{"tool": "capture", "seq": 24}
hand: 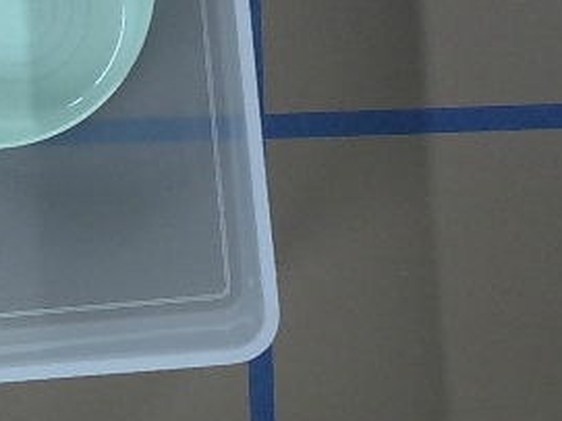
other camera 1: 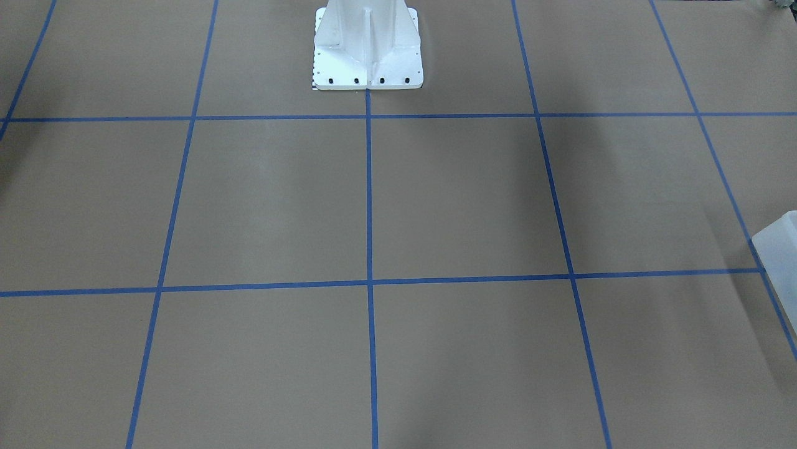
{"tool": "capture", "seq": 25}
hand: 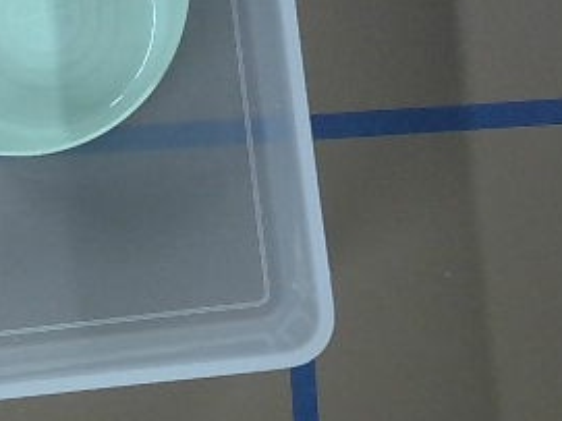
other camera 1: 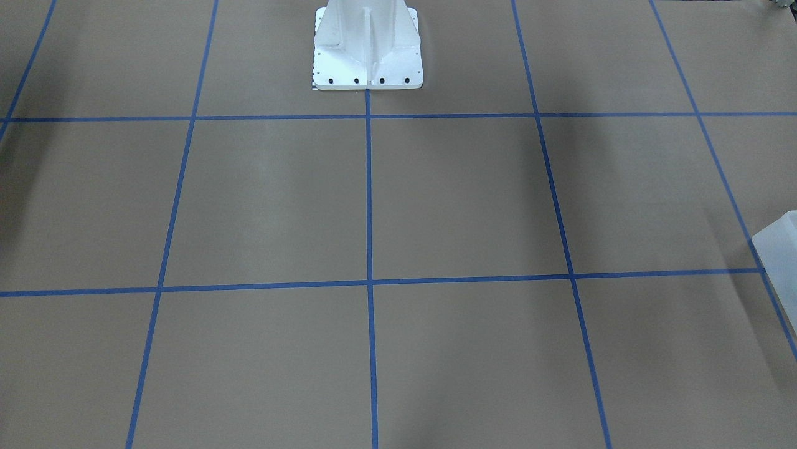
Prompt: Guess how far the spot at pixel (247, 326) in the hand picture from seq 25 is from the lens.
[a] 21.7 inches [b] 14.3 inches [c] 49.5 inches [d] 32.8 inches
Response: b

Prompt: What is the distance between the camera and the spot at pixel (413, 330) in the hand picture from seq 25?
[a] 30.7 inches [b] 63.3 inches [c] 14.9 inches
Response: c

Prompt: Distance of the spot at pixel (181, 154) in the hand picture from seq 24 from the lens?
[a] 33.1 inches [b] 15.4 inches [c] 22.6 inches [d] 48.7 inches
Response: b

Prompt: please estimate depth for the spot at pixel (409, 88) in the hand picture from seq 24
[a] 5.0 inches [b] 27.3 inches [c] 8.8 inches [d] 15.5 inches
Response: d

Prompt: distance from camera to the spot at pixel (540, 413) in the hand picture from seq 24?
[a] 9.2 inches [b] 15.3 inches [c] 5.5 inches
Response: b

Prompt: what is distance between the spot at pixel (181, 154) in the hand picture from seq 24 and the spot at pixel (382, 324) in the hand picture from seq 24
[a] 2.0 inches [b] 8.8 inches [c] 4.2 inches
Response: c

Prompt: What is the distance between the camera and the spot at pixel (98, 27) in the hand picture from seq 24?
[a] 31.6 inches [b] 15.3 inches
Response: b

